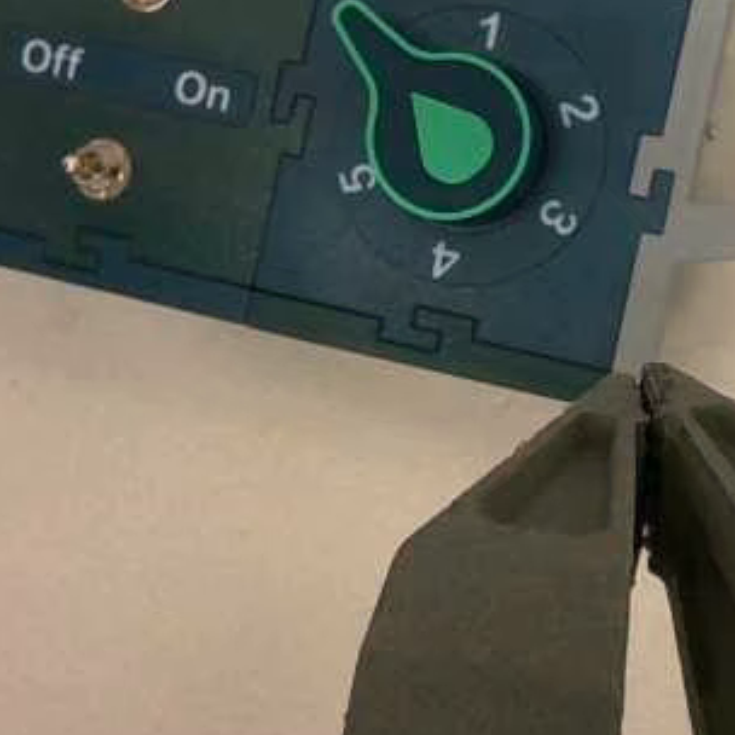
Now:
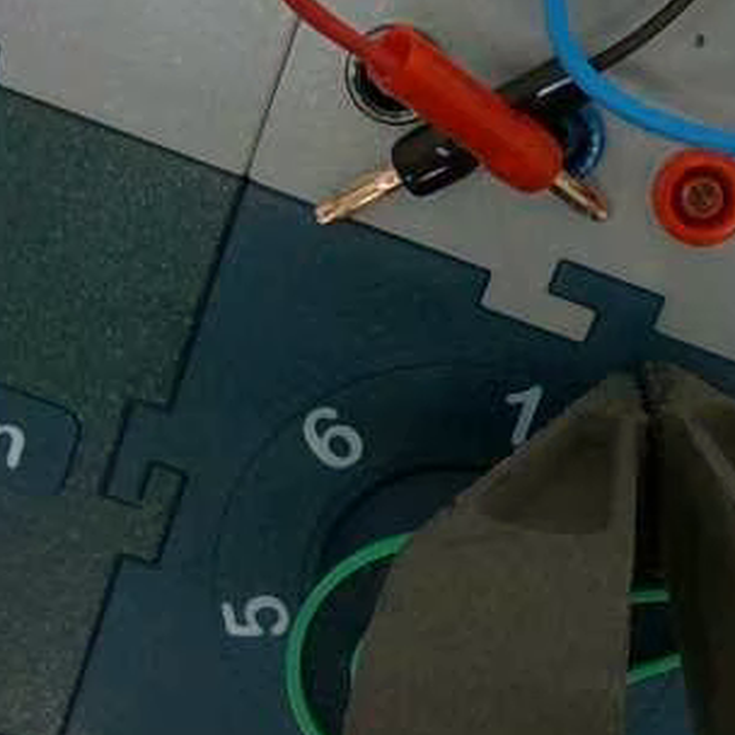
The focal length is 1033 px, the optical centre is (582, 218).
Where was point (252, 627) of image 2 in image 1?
[356, 185]
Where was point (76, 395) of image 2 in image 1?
[254, 63]
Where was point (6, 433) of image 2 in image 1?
[219, 92]
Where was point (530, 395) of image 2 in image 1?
[494, 18]
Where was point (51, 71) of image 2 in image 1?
out of view
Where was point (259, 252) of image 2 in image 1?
out of view
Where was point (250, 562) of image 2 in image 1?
[353, 145]
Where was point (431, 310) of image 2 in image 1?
out of view
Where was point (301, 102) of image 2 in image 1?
out of view
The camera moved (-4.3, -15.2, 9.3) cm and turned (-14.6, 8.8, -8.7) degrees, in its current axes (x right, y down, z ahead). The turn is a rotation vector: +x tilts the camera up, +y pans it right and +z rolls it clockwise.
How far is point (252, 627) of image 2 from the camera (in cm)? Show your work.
Same point in image 1: (356, 185)
Lens distortion: small
With the camera's turn undone = (356, 185) rotated by (14.6, -8.8, 8.7) degrees = (197, -145)
Parallax in y = -145 − 627 = -772 px
Pixels from centre = -145 − 218 = -363 px
Depth = (focal length × move down − pixels from centre × move ahead) ÷ parallax = (1033 × (-15.2) − (-363) × 9.3) ÷ (-772) = (-15701.6 − (-3375.9)) ÷ (-772) = -12325.7 ÷ (-772) = 16.0 cm
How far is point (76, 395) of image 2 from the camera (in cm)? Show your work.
Same point in image 1: (254, 63)
Lens distortion: small
With the camera's turn undone = (254, 63) rotated by (14.6, -8.8, 8.7) degrees = (85, -314)
Parallax in y = -314 − 395 = -709 px
Pixels from centre = -314 − 218 = -532 px
Depth = (focal length × move down − pixels from centre × move ahead) ÷ parallax = (1033 × (-15.2) − (-532) × 9.3) ÷ (-709) = (-15701.6 − (-4947.6)) ÷ (-709) = -10754 ÷ (-709) = 15.2 cm
